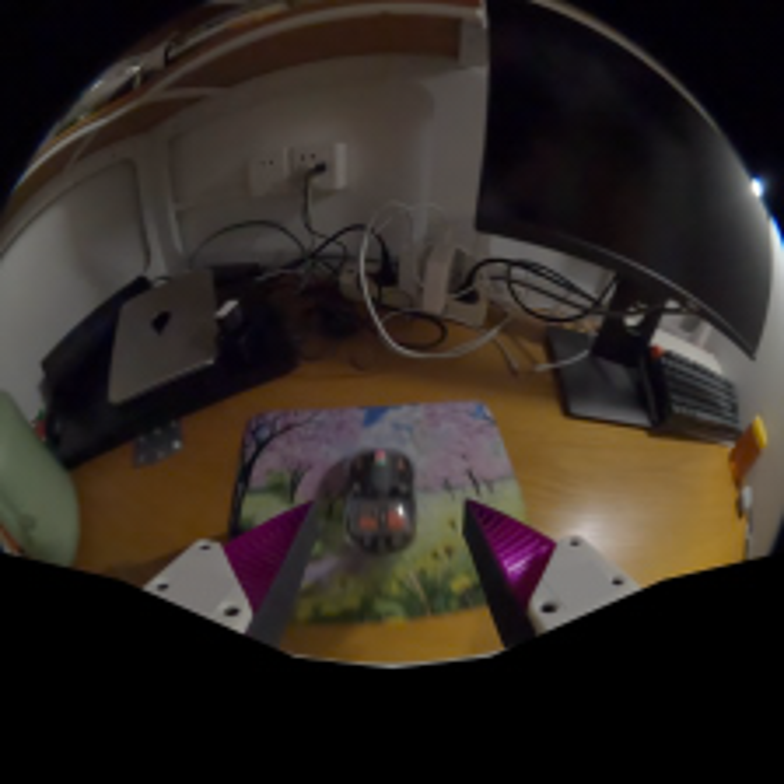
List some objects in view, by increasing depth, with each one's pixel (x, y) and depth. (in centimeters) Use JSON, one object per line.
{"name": "orange plastic object", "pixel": [369, 523], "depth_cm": 20.3}
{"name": "orange plastic object", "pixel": [397, 519], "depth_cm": 20.5}
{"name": "black computer mouse", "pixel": [379, 512], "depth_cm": 20.7}
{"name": "colorful mouse pad", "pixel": [456, 449], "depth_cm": 29.6}
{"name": "silver laptop", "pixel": [169, 330], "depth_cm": 33.4}
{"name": "white wall socket", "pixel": [330, 155], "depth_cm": 37.5}
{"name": "white wall socket", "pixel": [267, 169], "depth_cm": 39.2}

